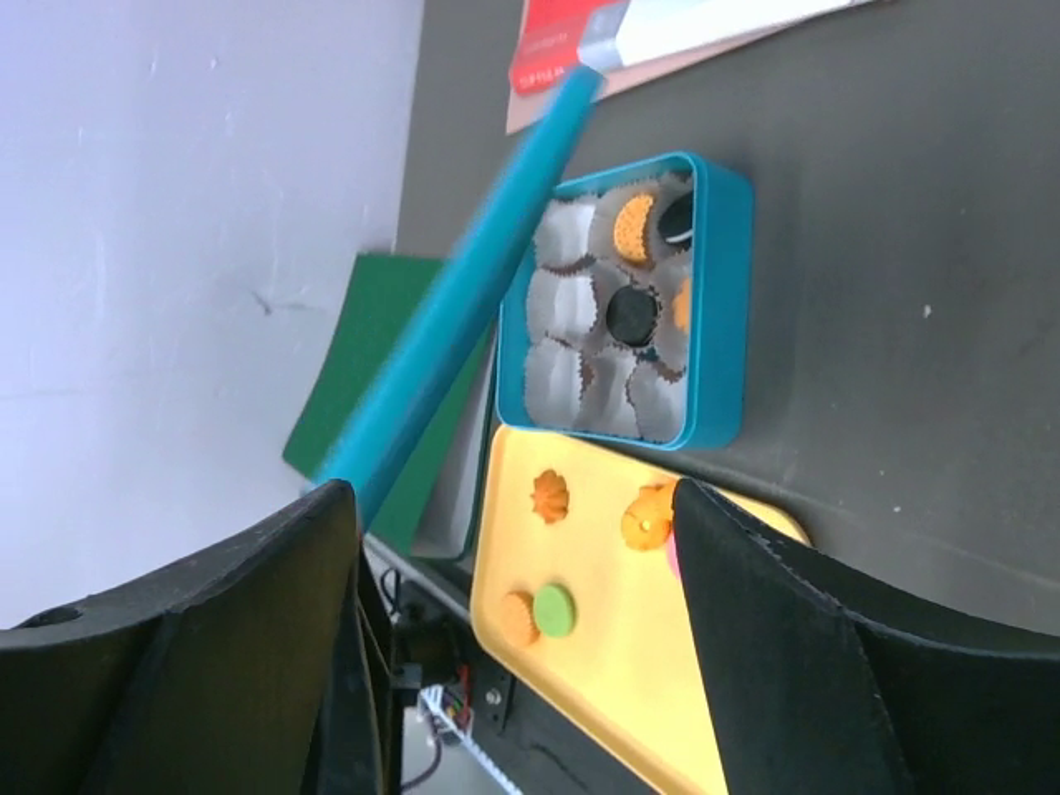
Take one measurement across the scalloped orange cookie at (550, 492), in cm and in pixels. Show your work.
Real span ≈ 4.4 cm
Endpoints: (550, 469), (550, 522)
Span in the image = 522 - 469 = 53 px
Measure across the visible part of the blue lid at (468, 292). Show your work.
Real span ≈ 2.0 cm
Endpoints: (440, 275), (498, 310)
Span in the image = sqrt((498 - 440)^2 + (310 - 275)^2) = 68 px
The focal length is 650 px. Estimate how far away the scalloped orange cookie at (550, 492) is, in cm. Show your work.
Depth = focal length * real span / span in the image = 650 * 4.4 / 53 = 54.0 cm
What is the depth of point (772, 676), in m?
0.091
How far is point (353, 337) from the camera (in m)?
0.793
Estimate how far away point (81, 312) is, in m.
0.664
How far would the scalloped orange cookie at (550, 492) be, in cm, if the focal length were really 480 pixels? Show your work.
Depth = focal length * real span / span in the image = 480 * 4.4 / 53 = 39.8 cm
